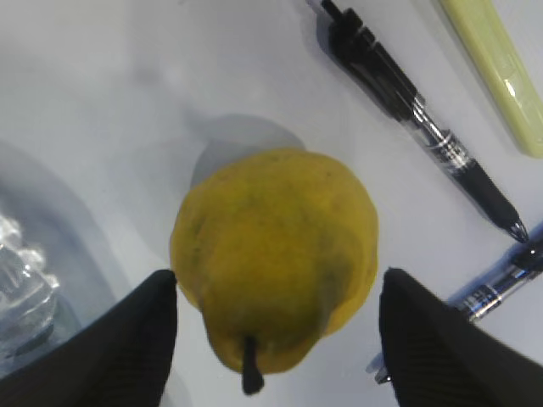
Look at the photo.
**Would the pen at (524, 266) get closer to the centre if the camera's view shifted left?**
No.

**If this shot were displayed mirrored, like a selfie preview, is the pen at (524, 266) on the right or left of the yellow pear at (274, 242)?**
Left.

